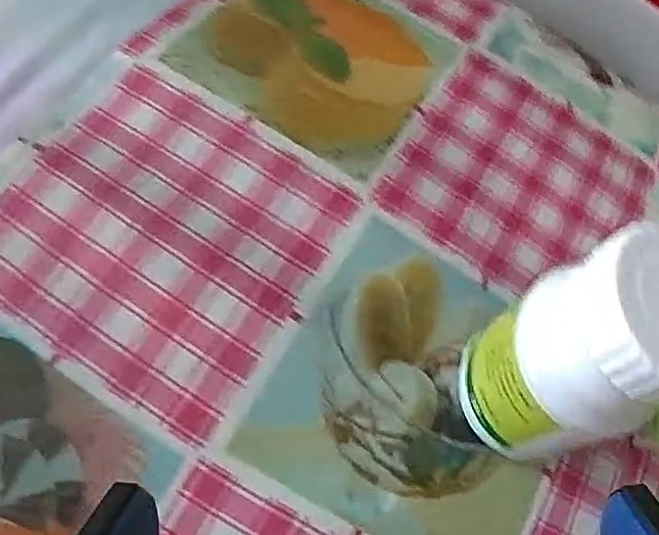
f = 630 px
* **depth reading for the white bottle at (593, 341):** 6 inches
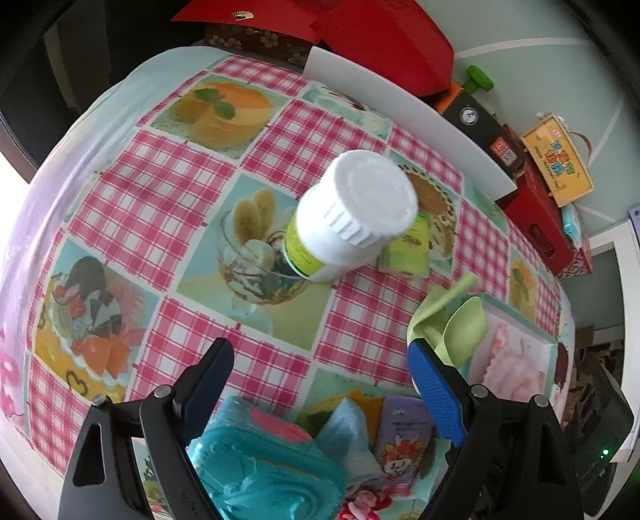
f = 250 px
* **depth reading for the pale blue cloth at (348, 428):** 5 inches
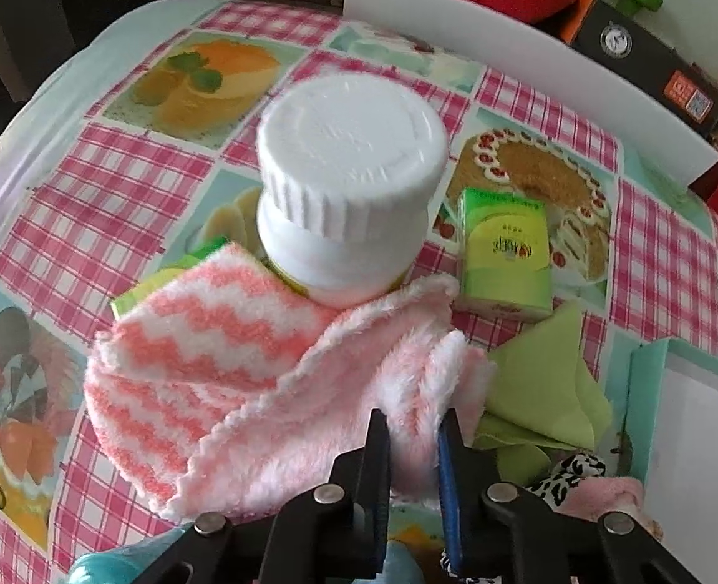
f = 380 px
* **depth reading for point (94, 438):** 6 inches
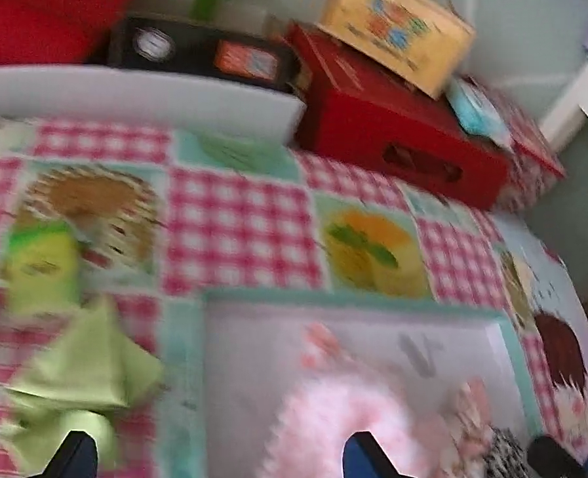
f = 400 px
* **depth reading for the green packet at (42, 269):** 8 inches
